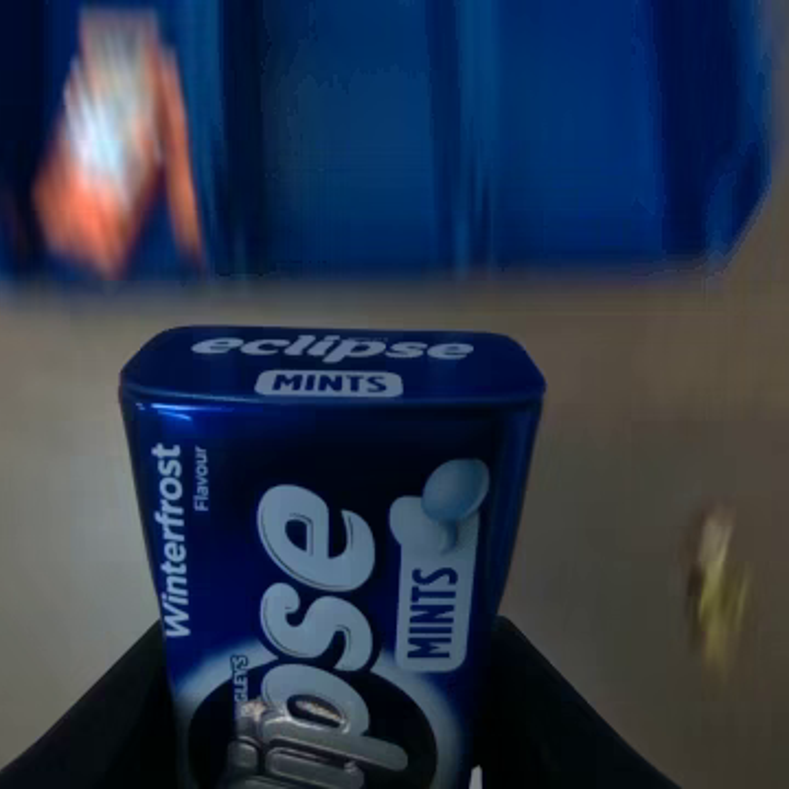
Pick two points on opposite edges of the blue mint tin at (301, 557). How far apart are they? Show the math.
Physical size ≈ 3.3 cm
Edge pixels: (150, 557), (509, 557)
Size in the image = 509 - 150 = 359 px
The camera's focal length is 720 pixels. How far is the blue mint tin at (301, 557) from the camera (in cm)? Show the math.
Distance = focal length · physical size / size in the image = 720 · 3.3 / 359 = 6.6 cm
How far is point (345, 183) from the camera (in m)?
0.321
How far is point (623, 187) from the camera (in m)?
0.318
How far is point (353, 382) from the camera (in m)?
0.063
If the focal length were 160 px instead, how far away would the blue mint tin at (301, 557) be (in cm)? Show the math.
Distance = focal length · physical size / size in the image = 160 · 3.3 / 359 = 1.5 cm
